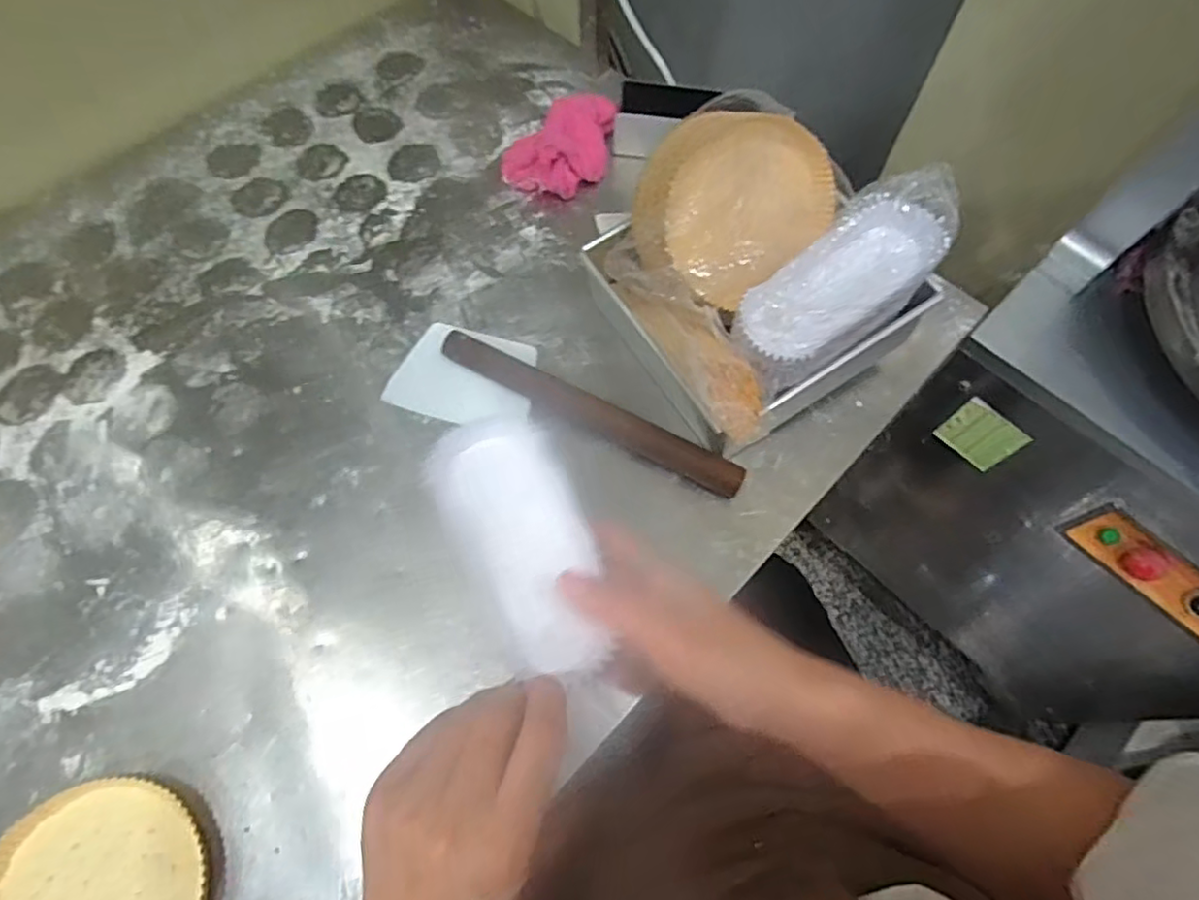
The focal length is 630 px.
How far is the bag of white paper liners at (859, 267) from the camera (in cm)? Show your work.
Edges: (751, 363), (955, 180)
Real span ~ 19.6 cm
Apparent span = sqrt((955 - 751)**2 + (363 - 180)**2) = 274 px
Distance from the camera = focal length * real span / apparent span = 630 * 19.6 / 274 = 45.1 cm
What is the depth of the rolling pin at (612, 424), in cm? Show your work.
Edges: (443, 344), (739, 485)
Real span ~ 28.4 cm
Apparent span = sqrt((739 - 443)**2 + (485 - 344)**2) = 328 px
Distance from the camera = focal length * real span / apparent span = 630 * 28.4 / 328 = 54.5 cm
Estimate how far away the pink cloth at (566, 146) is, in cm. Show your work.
Edges: (501, 157), (610, 156)
Real span ~ 11.8 cm
Apparent span = sqrt((610 - 501)**2 + (157 - 156)**2) = 109 px
Distance from the camera = focal length * real span / apparent span = 630 * 11.8 / 109 = 68.2 cm
